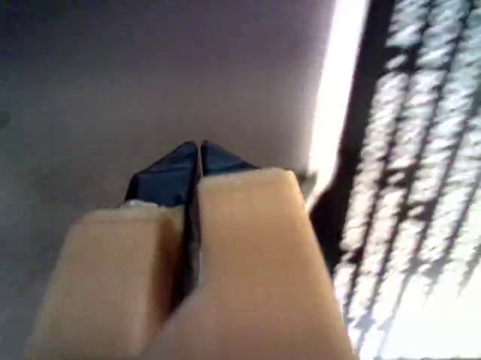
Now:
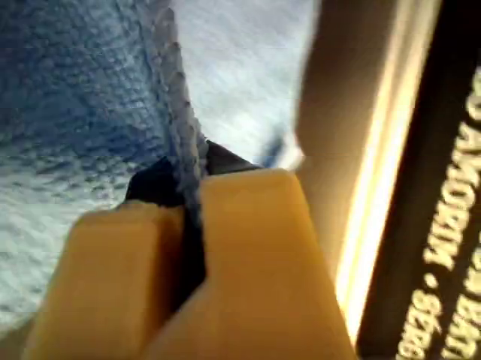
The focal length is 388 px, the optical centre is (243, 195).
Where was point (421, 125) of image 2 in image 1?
out of view
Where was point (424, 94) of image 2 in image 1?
out of view
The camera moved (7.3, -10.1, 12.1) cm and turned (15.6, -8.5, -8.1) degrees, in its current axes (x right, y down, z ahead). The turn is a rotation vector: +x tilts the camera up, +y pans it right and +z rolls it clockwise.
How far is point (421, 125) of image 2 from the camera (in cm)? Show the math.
In image 1: out of view, so can't triangulate
Depth ≈ 36.9 cm
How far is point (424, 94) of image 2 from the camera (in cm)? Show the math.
In image 1: out of view, so can't triangulate
Depth ≈ 36.2 cm
